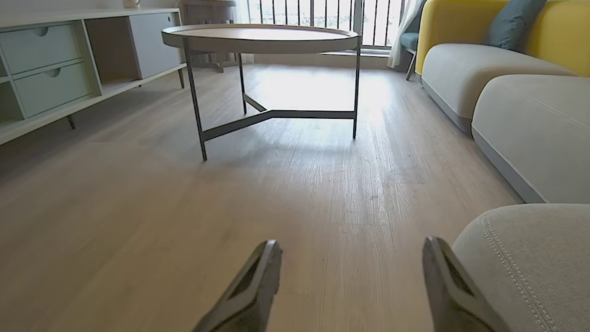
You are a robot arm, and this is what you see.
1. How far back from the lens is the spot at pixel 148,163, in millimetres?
About 1486 millimetres.
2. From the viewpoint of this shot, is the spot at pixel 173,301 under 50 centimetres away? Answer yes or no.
No.
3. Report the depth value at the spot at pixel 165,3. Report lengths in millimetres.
About 3116 millimetres.
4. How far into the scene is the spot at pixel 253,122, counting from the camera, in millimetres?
About 1637 millimetres.
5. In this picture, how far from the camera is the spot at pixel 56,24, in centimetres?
About 155.8 centimetres.
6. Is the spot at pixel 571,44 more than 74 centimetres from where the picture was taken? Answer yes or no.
Yes.
